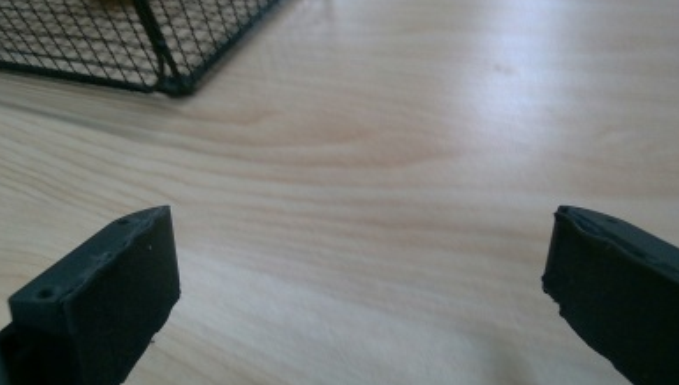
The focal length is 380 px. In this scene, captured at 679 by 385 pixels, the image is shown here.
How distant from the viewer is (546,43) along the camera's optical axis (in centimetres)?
20.9

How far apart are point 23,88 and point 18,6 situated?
0.16m

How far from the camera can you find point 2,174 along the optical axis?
0.598 feet

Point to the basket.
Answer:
[157,67]

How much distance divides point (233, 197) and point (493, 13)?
19.4 centimetres

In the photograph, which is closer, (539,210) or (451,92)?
(539,210)

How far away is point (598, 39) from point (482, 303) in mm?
171

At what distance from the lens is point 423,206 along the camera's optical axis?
14.6 centimetres

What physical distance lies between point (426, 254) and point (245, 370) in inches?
2.74

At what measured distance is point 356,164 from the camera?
0.538 feet

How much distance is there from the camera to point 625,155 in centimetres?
15.3

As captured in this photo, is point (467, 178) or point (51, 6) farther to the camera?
point (51, 6)

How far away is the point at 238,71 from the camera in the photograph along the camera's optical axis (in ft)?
0.73

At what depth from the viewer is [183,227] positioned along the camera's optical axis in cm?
15.1

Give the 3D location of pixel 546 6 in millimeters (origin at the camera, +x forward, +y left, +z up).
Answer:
(234, -125, 113)

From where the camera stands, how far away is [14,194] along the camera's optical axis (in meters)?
0.17

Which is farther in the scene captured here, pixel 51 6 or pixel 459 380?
pixel 51 6

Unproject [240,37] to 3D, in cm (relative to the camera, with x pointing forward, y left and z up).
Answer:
(24.0, 6.3, 9.8)
